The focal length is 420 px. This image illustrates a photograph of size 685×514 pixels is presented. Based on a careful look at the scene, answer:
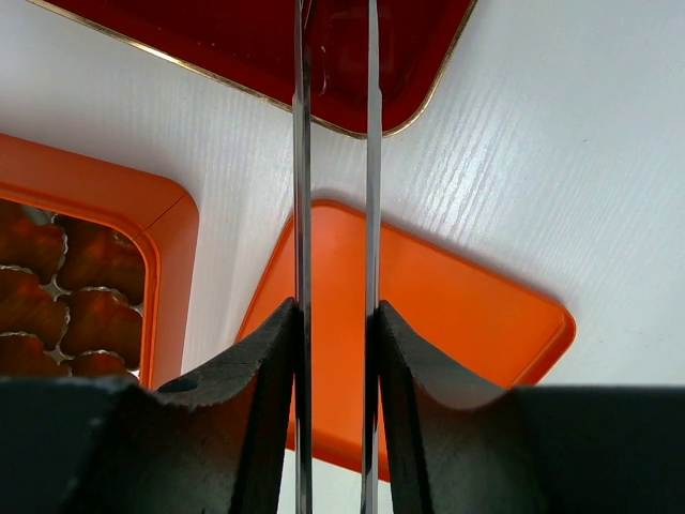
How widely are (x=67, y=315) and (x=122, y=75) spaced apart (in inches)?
4.87

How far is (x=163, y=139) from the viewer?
214 millimetres

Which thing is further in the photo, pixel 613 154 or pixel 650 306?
pixel 650 306

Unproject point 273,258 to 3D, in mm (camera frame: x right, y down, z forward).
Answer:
(-41, 1, 241)

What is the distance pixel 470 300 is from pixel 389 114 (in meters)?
0.121

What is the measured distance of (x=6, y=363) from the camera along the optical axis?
0.793ft

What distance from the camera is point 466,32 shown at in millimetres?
187

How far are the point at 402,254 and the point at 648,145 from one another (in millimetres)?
134

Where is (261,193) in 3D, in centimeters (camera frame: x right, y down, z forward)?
(-4.4, -3.4, 22.6)

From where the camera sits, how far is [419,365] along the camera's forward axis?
0.087 metres

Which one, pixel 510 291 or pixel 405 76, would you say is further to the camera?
pixel 510 291

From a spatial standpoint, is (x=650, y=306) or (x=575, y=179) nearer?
(x=575, y=179)

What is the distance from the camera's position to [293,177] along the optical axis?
21.6 centimetres

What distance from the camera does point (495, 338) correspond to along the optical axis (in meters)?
0.264

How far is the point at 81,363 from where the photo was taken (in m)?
0.227

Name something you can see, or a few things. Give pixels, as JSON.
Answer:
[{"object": "tweezers", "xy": [301, 161]}]

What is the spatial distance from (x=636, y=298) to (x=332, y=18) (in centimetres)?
23.1

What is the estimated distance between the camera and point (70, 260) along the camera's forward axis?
0.205m
